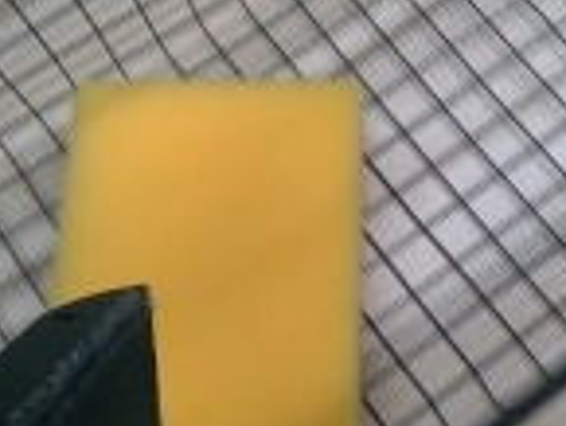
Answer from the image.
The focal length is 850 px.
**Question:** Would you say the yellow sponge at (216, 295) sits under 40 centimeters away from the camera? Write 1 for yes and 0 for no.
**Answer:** 1

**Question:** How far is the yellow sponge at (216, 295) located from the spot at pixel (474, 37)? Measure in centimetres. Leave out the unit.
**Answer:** 10.6

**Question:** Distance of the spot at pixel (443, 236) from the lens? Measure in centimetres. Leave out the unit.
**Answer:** 22.0

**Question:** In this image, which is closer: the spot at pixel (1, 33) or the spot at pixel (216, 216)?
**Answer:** spot at pixel (216, 216)

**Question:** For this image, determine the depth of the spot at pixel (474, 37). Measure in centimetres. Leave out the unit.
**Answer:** 24.0

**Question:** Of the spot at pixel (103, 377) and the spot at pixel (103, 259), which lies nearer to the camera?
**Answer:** spot at pixel (103, 377)

